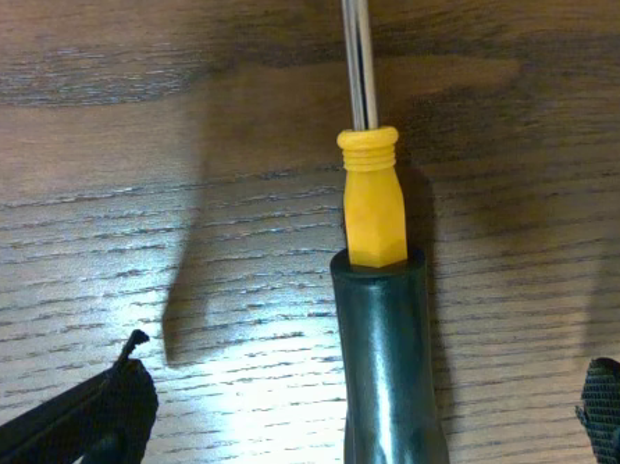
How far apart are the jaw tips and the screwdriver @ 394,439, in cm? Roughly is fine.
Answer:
1
